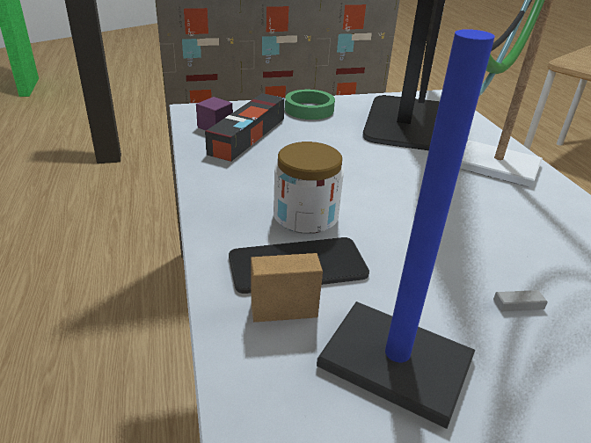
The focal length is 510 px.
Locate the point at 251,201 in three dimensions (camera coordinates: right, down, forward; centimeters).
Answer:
(-6.2, -2.8, 71.6)

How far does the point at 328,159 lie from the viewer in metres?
0.629

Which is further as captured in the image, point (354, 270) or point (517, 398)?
point (354, 270)

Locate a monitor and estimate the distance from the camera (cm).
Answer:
(386, 106), 100.7 cm

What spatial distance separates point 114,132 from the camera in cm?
206.3

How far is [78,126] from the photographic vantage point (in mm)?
2428

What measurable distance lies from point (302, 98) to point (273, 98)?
118mm

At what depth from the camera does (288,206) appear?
0.637m

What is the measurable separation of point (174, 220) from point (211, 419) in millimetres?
1439

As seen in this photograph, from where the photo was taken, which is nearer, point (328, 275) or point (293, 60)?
point (328, 275)

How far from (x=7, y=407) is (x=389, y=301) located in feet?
3.392

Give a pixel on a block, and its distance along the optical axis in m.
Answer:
(520, 301), 0.554 m

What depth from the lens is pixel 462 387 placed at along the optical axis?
1.499ft

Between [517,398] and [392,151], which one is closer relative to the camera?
[517,398]

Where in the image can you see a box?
(244,127)

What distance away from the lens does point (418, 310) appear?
43.7cm

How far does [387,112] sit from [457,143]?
0.660m

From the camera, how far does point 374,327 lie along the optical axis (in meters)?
0.508

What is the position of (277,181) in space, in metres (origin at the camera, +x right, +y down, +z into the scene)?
(-0.023, -0.050, 0.636)

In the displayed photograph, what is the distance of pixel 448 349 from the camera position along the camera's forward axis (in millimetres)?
490
